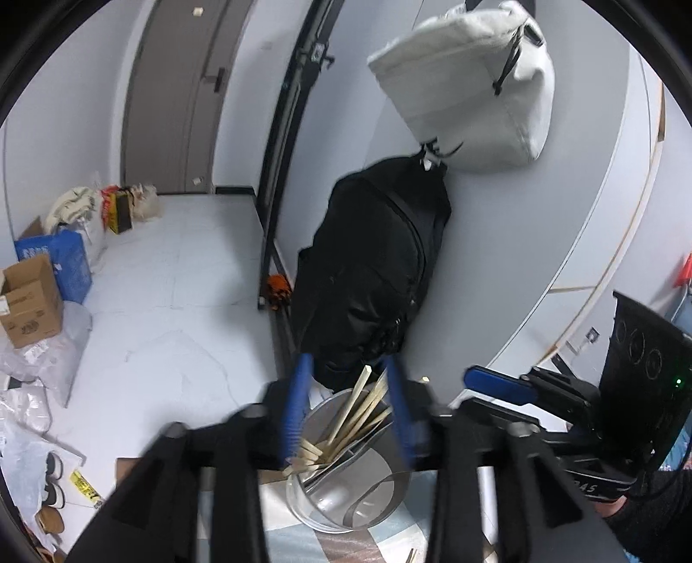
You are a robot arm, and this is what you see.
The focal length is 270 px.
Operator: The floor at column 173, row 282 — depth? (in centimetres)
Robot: about 103.7 centimetres
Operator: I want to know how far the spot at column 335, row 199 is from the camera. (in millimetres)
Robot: about 447 millimetres
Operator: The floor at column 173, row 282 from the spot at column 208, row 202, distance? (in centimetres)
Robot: about 103.6 centimetres
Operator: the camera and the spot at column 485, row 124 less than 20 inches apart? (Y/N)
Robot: Y
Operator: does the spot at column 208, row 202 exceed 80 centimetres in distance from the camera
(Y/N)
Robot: Y
